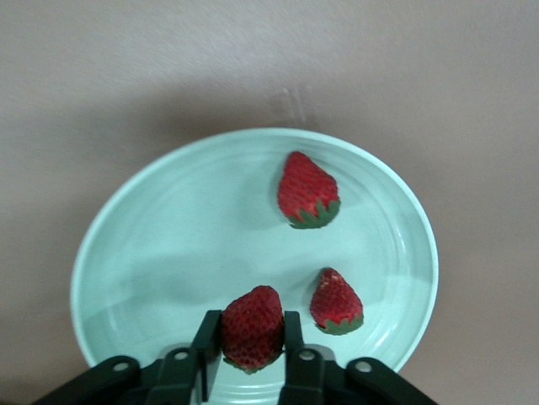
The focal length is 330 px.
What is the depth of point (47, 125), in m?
0.159
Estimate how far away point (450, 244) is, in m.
0.211
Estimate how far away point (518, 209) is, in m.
0.209
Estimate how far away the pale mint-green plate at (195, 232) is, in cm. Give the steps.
Actual size ≈ 18.6 cm
Opposite edges: (81, 245), (435, 250)
Size in the image = √((435 − 81)² + (250 − 245)²) = 354 px
Distance from the camera = focal length × actual size / size in the image = 330 × 18.6 / 354 = 17.3 cm
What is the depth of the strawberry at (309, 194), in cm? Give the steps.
Actual size ≈ 3.6 cm
Opposite edges: (309, 157), (309, 228)
Size in the image = 228 − 157 = 71 px
Distance from the camera = focal length × actual size / size in the image = 330 × 3.6 / 71 = 16.7 cm
